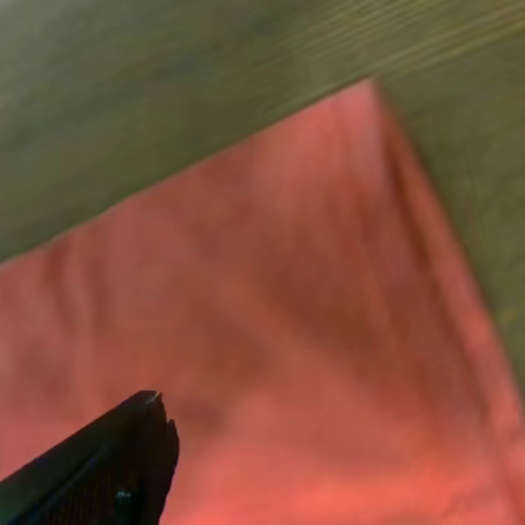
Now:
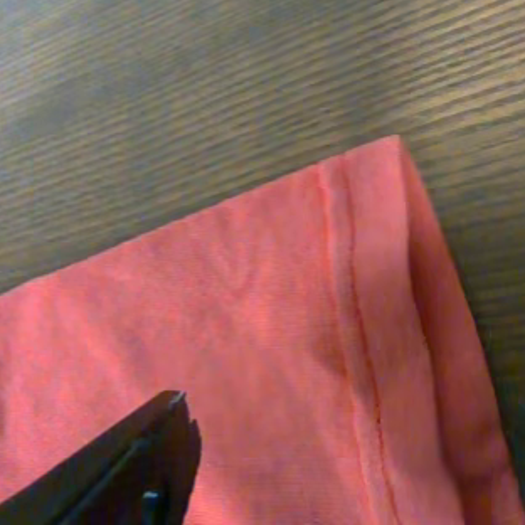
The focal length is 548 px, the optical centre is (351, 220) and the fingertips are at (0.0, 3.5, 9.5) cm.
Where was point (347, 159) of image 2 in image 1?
[337, 99]
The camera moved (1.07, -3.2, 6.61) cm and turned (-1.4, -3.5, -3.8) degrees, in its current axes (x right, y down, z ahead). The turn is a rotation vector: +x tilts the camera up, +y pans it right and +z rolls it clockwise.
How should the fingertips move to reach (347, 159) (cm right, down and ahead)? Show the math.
In image 1: (337, 99)
Lens distortion: small
Without the rotation = (337, 99) rotated by (1.4, 3.5, 3.8) degrees = (379, 85)
Parallax in y = 85 − 159 = -74 px
Pixels from centre = 85 − 220 = -135 px
Depth = (focal length × move down − pixels from centre × move ahead) ÷ parallax = (548 × (-3.2) − (-135) × 6.61) ÷ (-74) = (-1753.6 − (-892.35)) ÷ (-74) = -861.25 ÷ (-74) = 11.6 cm
Right of the camera = (x − centre x) × depth ÷ focal length = (347 − 351) × 11.6 ÷ 548 = -0.1 cm
Down from the camera = (y − centre y) × depth ÷ focal length = (159 − 220) × 11.6 ÷ 548 = -1.3 cm
Offset = (right, down, depth) − fingertips = (-0.1, -1.3, 11.6) − (0.0, 3.5, 9.5) = (-0.1, -4.8, 2.1) cm
Between the fingers? no
